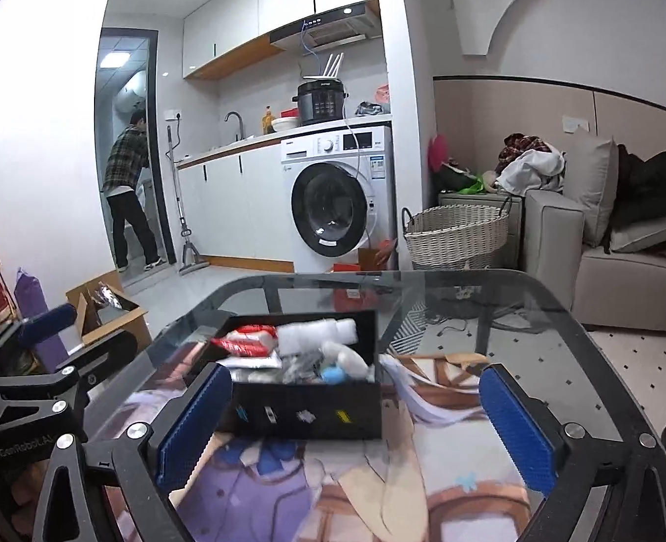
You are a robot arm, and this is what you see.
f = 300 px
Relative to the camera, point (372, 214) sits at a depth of 1.42 metres.
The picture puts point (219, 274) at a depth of 2.13 metres.
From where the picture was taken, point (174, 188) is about 2.19 metres away.
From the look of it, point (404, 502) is 0.17 metres from the camera.
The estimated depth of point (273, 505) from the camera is 0.18 metres.
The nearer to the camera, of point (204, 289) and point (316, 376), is point (316, 376).
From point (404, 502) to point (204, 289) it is 1.93 metres.
